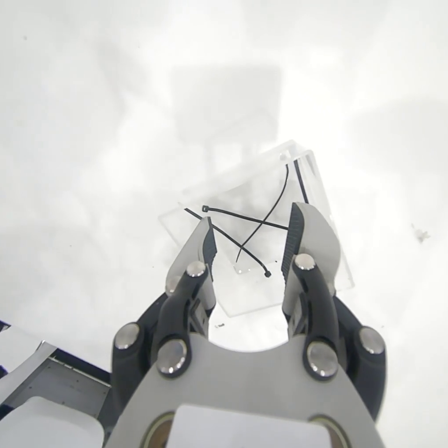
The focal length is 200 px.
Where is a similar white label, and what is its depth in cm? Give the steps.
Location: (205, 435)
Edges: (169, 435), (328, 435)
Size in the image = 328 - 169 = 159 px
Real size: about 3.5 cm
Distance = focal length * real size / size in the image = 200 * 3.5 / 159 = 4.4 cm
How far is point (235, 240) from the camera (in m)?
0.164
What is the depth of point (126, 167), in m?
0.143
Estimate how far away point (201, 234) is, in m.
0.104
